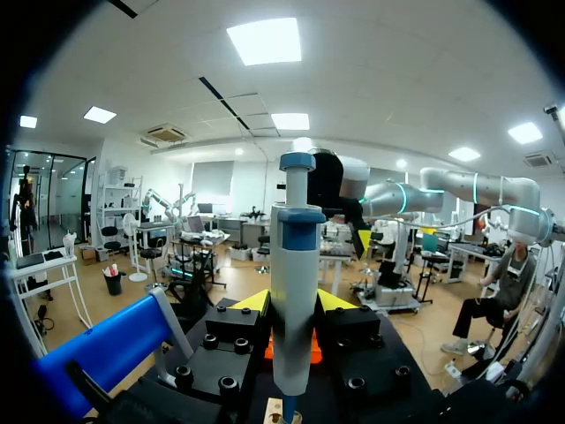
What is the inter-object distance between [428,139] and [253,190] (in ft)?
14.861

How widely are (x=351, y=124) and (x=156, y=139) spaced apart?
13.450 feet

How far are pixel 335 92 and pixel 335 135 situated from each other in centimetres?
151.5

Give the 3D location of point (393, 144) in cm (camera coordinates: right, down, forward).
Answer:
(212.4, -160.0, 325.8)

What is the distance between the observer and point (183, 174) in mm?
5387

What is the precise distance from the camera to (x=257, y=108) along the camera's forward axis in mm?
2436

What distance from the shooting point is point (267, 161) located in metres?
5.125

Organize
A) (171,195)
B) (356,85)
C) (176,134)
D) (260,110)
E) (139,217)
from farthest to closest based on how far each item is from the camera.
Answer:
(171,195) → (139,217) → (176,134) → (260,110) → (356,85)

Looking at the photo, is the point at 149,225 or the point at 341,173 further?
the point at 149,225

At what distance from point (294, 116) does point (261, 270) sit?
264.0 cm

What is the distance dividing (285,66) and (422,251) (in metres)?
2.707

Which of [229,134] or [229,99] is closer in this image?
[229,99]

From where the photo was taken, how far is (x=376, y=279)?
7.173 ft

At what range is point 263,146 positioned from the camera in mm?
4019

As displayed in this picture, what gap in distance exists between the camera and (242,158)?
5.057 meters

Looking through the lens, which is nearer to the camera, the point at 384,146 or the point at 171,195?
the point at 384,146

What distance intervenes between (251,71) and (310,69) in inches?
25.12

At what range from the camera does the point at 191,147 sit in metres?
3.734

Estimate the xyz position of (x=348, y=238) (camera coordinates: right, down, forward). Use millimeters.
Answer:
(1422, 443, 4526)

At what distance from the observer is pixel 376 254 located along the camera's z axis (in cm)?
444.3

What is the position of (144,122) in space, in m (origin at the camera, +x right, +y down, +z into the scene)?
(-2.669, -1.797, 2.252)

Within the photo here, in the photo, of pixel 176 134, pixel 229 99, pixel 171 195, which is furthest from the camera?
pixel 171 195

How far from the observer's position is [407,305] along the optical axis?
180.6cm
